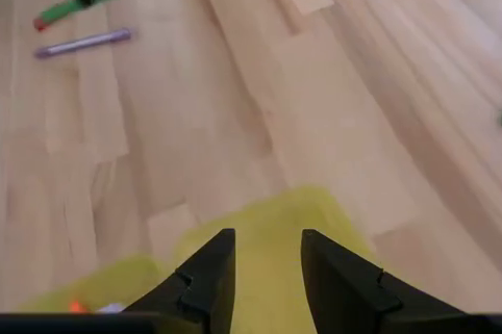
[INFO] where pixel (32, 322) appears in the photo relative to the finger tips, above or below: Below.
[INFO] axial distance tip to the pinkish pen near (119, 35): 37.5 centimeters.
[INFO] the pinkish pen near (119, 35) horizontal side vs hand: Left.
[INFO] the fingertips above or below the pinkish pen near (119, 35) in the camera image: Below.
